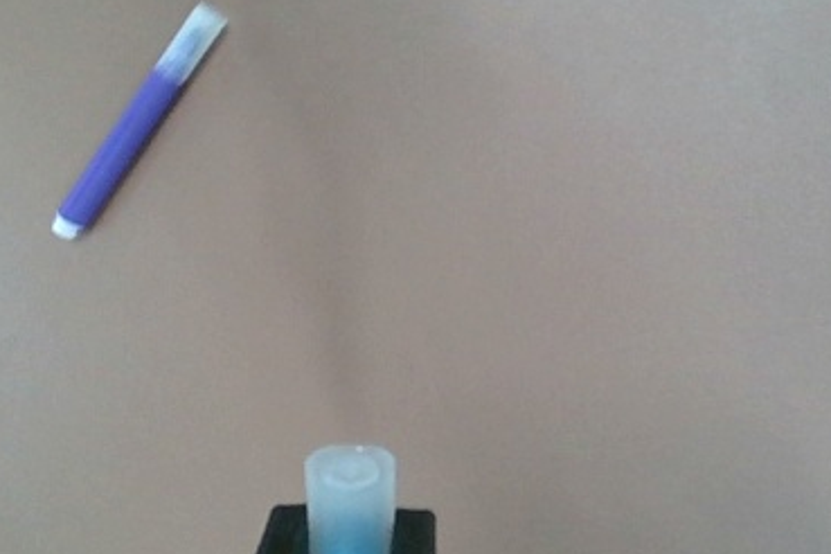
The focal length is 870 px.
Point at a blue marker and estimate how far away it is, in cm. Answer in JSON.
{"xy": [118, 154], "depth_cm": 41.3}
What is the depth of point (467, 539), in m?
0.372
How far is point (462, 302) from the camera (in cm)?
37.0
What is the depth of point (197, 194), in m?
0.410
